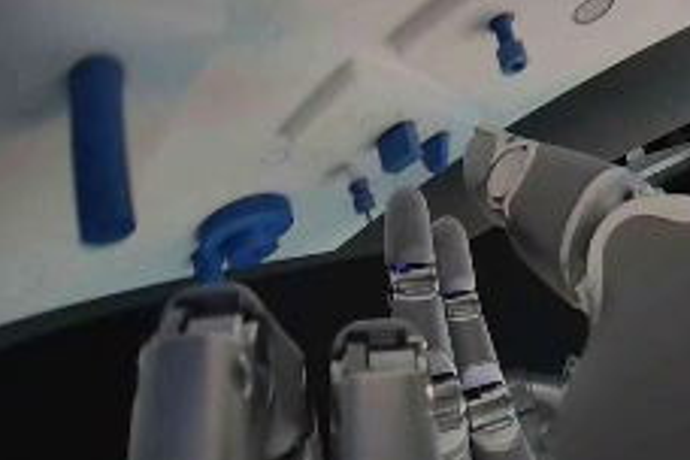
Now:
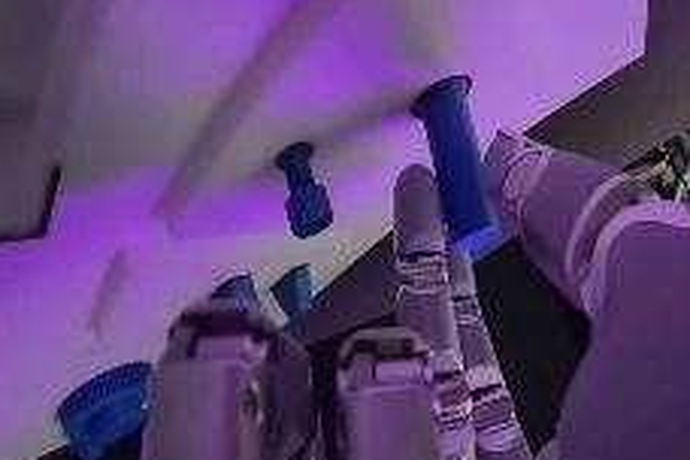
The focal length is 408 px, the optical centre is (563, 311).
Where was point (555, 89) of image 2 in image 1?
[652, 26]
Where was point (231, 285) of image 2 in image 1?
[402, 123]
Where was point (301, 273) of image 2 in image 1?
[443, 136]
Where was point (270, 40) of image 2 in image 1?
out of view
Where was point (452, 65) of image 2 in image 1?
out of view
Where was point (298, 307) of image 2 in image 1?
[439, 161]
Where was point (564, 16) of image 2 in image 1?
out of view
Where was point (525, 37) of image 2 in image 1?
out of view
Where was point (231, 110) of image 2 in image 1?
out of view
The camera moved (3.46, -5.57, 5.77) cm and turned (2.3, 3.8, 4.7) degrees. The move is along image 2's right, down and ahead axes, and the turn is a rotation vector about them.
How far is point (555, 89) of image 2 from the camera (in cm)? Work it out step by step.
Same point in image 1: (652, 26)
Lens distortion: too large to triangulate
Depth by eye ≈ 19.4 cm
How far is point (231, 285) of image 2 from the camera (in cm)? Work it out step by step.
Same point in image 1: (402, 123)
Lens distortion: too large to triangulate
Depth by eye ≈ 13.8 cm
